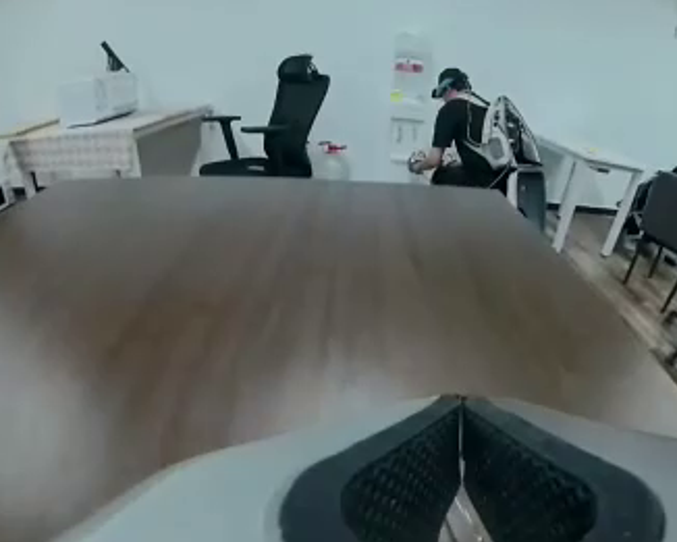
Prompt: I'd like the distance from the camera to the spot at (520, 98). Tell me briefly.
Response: Along the camera's viewing axis, the spot at (520, 98) is 1.94 m out.

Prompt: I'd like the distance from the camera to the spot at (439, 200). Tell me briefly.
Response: Along the camera's viewing axis, the spot at (439, 200) is 0.65 m out.

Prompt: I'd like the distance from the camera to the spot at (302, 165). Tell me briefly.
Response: Along the camera's viewing axis, the spot at (302, 165) is 1.82 m out.

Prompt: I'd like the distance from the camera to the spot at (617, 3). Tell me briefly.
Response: Along the camera's viewing axis, the spot at (617, 3) is 1.33 m out.

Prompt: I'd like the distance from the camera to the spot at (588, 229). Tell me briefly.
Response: Along the camera's viewing axis, the spot at (588, 229) is 2.10 m out.

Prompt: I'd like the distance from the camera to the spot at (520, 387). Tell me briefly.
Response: Along the camera's viewing axis, the spot at (520, 387) is 0.27 m out.

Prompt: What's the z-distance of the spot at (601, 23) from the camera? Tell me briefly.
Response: The estimated depth of the spot at (601, 23) from the camera is 1.47 m.

